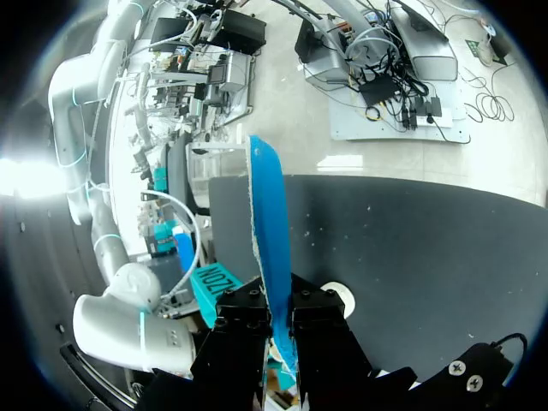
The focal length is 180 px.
which nearer pixel column 187, row 78 vs pixel column 398, row 156: pixel column 398, row 156
camera range to pixel column 359, row 171: 0.96 metres
spatial distance pixel column 290, row 98 to pixel column 152, row 202: 5.31 metres
range pixel column 398, row 156 to pixel column 187, row 78: 2.06 metres
pixel column 294, row 86 depth: 1.18 metres
pixel column 290, row 98 z distance from camera: 1.23 metres
